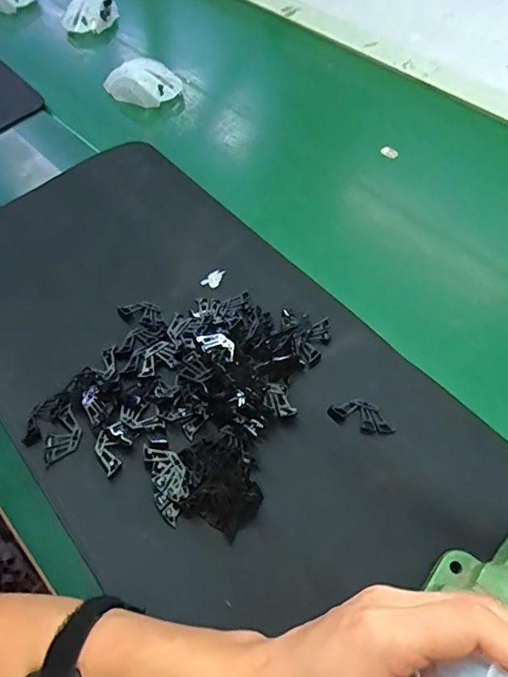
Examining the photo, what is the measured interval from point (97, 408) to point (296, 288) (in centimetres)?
21.0

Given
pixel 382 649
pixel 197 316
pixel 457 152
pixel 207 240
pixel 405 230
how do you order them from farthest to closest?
pixel 405 230 > pixel 457 152 > pixel 207 240 > pixel 197 316 > pixel 382 649

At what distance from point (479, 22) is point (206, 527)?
801 millimetres

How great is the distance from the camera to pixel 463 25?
2.341ft

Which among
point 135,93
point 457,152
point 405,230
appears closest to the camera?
point 135,93

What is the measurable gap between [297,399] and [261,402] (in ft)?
0.113

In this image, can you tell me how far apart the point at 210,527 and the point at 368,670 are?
0.598ft

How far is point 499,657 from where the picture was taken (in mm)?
189

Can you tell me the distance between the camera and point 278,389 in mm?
395

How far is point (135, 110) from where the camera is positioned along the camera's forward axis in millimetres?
649

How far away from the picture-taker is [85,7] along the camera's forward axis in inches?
30.86

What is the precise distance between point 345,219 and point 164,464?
88.1 cm

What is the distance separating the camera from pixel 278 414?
1.266 ft

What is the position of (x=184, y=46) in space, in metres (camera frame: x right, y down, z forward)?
(-0.176, -0.736, 1.197)

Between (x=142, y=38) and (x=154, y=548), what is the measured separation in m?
0.923

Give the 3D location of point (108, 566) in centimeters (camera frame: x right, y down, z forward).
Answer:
(-10.7, 16.8, 35.1)

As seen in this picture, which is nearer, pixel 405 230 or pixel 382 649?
pixel 382 649

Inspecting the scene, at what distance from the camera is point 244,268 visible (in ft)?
1.594

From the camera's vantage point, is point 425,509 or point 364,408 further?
point 364,408

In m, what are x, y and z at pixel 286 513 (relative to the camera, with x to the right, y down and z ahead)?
(0.025, 0.133, 0.363)

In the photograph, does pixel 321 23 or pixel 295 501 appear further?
pixel 321 23

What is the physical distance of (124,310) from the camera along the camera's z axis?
0.458 metres

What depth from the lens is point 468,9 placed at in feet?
2.370
